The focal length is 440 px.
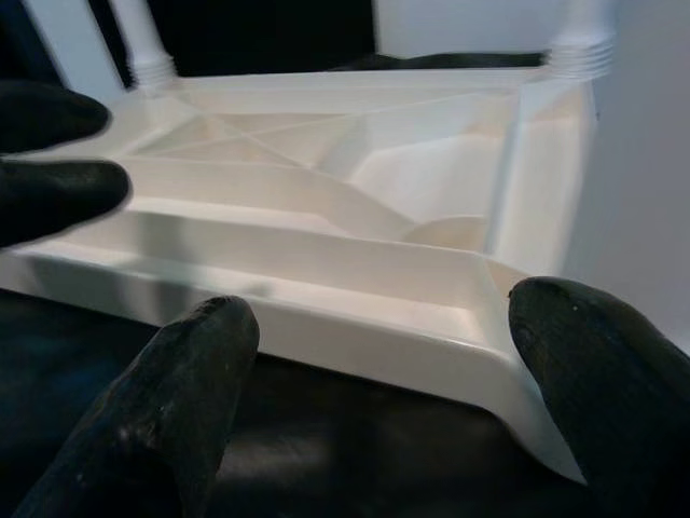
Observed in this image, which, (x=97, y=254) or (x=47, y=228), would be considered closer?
(x=47, y=228)

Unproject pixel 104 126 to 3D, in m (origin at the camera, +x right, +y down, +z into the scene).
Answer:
(-0.092, -0.048, 0.165)

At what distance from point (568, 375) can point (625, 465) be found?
1.7 cm

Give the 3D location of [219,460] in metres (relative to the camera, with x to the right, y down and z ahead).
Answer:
(-0.022, 0.036, 0.077)

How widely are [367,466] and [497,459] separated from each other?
0.139 feet

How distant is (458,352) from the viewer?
136 millimetres

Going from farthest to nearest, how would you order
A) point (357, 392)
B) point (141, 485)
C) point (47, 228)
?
point (357, 392), point (47, 228), point (141, 485)

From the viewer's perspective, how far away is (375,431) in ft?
0.505

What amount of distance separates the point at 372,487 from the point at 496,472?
3.9 centimetres

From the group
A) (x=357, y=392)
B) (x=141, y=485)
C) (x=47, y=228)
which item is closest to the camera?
(x=141, y=485)

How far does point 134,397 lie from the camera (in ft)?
0.207

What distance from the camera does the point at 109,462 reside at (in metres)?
0.056

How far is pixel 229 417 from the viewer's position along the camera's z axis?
0.082 metres

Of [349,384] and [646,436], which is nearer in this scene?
[646,436]

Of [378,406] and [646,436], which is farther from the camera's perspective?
[378,406]

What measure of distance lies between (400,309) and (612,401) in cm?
9.7

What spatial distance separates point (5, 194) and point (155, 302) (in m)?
0.097

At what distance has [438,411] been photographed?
0.510 feet

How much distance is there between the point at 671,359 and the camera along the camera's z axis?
6.4cm

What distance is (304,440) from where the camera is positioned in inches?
6.04

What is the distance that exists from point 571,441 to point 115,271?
19.2 centimetres

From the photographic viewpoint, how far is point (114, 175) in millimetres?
125

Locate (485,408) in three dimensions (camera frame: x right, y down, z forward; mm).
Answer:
(46, 51, 143)
